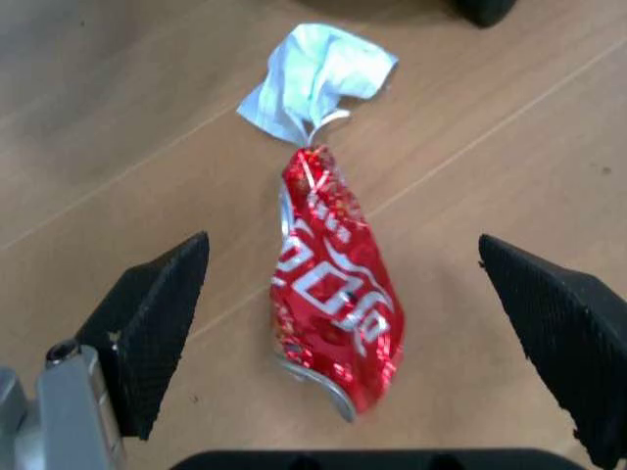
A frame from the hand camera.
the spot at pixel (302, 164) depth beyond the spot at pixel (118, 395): 0.133 metres
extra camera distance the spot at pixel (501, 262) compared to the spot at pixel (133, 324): 0.033 metres
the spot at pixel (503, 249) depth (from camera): 0.107 metres
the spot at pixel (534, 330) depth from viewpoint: 0.093 metres
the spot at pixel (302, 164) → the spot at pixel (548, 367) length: 0.151 metres
